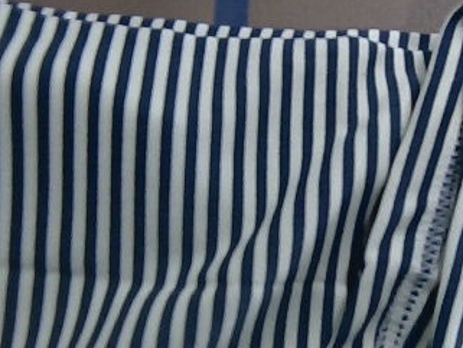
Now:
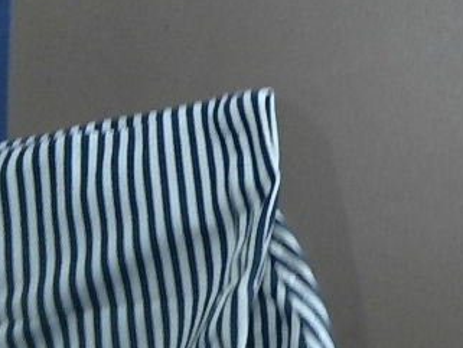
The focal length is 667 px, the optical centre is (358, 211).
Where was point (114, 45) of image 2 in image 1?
out of view
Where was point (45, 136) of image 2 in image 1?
[310, 36]
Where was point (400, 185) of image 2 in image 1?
out of view
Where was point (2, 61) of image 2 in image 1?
out of view
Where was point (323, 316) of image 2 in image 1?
out of view
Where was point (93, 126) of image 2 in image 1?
[376, 37]
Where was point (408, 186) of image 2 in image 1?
out of view
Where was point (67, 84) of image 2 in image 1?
out of view
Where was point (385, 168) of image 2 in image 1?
out of view
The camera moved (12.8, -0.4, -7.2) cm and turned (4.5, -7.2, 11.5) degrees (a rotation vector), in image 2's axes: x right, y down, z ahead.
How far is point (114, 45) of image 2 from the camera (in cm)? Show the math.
In image 1: out of view, so can't triangulate
Depth by eye ~ 28.4 cm
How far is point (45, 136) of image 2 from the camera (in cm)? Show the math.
In image 1: (310, 36)
Lens distortion: small
With the camera's turn undone = (310, 36) rotated by (-4.5, 7.2, -11.5) degrees = (365, 96)
Shift in x = 365 - 45 = 320 px
Pixels from centre = 365 - 358 = 7 px
Depth = (focal length * move right - pixels from centre * move ahead) / shift = (667 * 12.8 - 7 * (-7.2)) / 320 = (8537.6 - (-50.4)) / 320 = 8588 / 320 = 26.8 cm
